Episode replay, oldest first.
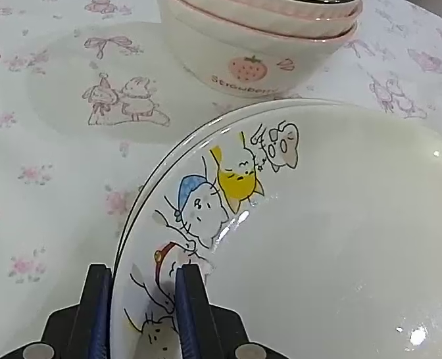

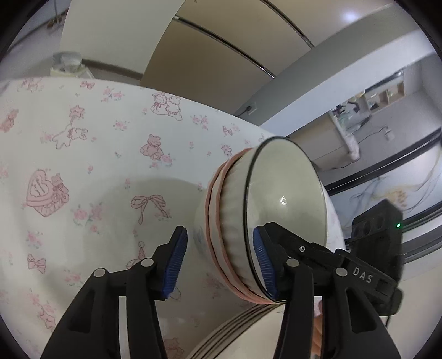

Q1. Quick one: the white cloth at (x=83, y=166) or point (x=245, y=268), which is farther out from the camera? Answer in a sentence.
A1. Given point (x=245, y=268) and the white cloth at (x=83, y=166), the farther one from the lens is the white cloth at (x=83, y=166).

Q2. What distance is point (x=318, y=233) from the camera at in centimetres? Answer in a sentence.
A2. The camera is separated from point (x=318, y=233) by 13.8 cm.

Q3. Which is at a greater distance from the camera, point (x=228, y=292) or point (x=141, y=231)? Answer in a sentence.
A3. Seen from the camera, of point (x=228, y=292) and point (x=141, y=231) the further one is point (x=228, y=292).

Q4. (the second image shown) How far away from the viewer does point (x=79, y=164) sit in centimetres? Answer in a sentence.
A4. The depth of point (x=79, y=164) is 10.3 cm.

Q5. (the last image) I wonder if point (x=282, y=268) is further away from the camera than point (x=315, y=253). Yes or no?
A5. No

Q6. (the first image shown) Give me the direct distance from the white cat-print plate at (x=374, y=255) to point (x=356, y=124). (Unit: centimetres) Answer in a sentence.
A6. The estimated distance from point (x=356, y=124) to the white cat-print plate at (x=374, y=255) is 6.1 cm.

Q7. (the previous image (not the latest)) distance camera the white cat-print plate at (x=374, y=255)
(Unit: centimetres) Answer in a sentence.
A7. The white cat-print plate at (x=374, y=255) sits 17.4 cm from the camera.

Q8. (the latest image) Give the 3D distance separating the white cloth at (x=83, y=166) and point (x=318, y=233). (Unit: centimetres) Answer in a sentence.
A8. The distance separating the white cloth at (x=83, y=166) and point (x=318, y=233) is roughly 21.8 cm.

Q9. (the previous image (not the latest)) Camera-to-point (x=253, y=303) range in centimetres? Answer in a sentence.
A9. From where the picture was taken, point (x=253, y=303) is about 14.8 cm away.

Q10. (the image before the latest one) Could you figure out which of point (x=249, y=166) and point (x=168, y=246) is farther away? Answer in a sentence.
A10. Ranking point (x=249, y=166) and point (x=168, y=246) by depth, the farther comes out as point (x=249, y=166).

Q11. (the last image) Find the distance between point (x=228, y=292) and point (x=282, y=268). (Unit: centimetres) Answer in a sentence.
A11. Measured in 3D, the distance from point (x=228, y=292) to point (x=282, y=268) is 9.9 cm.

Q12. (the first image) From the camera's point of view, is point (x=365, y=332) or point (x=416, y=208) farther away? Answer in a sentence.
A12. Seen from the camera, of point (x=416, y=208) and point (x=365, y=332) the further one is point (x=416, y=208).

